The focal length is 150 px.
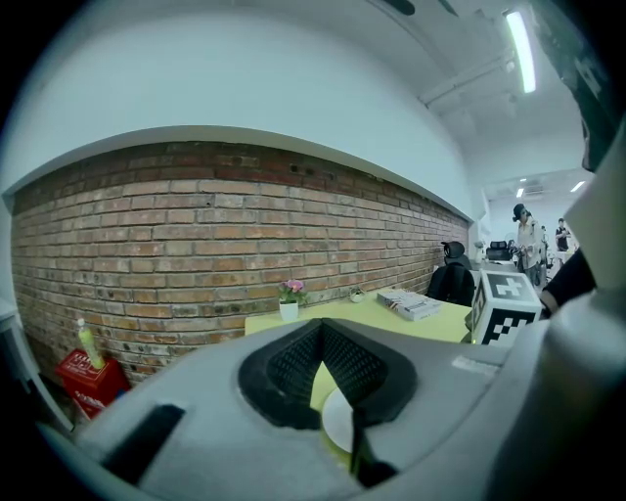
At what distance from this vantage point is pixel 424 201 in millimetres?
1121

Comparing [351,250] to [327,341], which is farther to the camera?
[351,250]

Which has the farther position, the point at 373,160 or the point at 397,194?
the point at 397,194

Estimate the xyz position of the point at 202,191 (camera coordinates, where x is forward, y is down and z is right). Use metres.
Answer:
(0.455, -0.216, -0.422)

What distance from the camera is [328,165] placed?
68.4 centimetres

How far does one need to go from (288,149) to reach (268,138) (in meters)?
0.10

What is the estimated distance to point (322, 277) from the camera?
0.67 m

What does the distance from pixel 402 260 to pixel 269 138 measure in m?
1.04

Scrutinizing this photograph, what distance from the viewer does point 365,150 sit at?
60.1cm

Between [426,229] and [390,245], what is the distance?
1.919 feet

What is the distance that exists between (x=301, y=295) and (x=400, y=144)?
1.03 meters

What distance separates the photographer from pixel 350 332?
0.09 metres

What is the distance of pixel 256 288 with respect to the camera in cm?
54.3

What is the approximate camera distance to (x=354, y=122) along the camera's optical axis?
0.57 meters

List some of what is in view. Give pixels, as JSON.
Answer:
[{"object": "plate", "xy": [337, 422]}]

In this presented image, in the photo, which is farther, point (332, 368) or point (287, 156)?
point (287, 156)

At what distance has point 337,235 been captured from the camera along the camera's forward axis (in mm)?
706

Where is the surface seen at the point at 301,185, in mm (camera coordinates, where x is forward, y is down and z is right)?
(626, -283, -60)
